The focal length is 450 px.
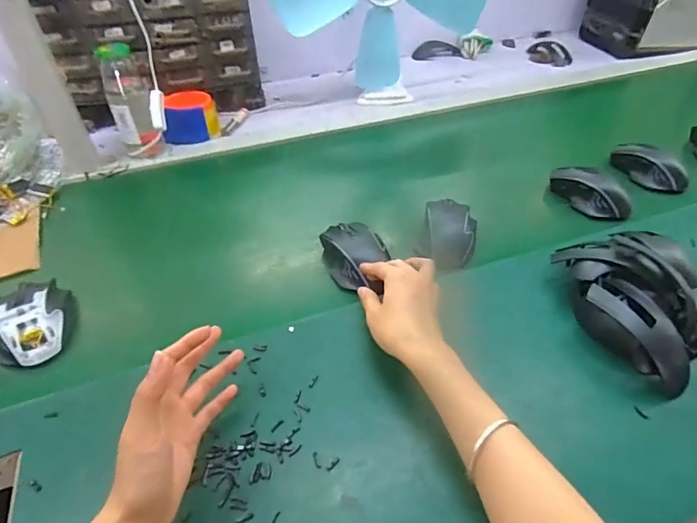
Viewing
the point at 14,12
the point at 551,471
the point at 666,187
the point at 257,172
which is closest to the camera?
the point at 551,471

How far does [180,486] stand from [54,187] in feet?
1.77

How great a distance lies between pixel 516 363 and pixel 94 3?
769mm

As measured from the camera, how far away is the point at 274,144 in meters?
0.80

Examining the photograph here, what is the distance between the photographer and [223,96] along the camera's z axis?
851 mm

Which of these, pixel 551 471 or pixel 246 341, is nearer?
pixel 551 471

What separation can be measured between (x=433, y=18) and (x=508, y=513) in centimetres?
102.4

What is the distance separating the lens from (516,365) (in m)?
0.48

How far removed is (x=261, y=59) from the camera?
0.97 meters

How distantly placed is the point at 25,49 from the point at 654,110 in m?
1.27

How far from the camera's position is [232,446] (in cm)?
39.8

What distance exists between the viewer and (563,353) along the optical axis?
468mm

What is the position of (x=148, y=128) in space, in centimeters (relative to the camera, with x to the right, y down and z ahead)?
(-31.1, -20.8, 70.9)

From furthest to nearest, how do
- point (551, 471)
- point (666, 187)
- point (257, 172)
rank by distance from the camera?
point (257, 172) > point (666, 187) > point (551, 471)

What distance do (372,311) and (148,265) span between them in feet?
1.54

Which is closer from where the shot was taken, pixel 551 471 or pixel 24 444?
pixel 551 471

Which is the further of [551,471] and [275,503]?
[275,503]

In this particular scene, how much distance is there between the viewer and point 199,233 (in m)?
0.80

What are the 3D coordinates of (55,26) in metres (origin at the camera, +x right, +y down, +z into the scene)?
(-0.441, -0.355, 0.690)

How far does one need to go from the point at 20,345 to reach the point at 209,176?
392mm

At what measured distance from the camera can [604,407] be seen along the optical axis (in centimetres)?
42.2

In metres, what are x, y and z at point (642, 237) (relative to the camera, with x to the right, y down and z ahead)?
(0.347, -0.028, 0.525)

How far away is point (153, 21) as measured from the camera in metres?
0.72
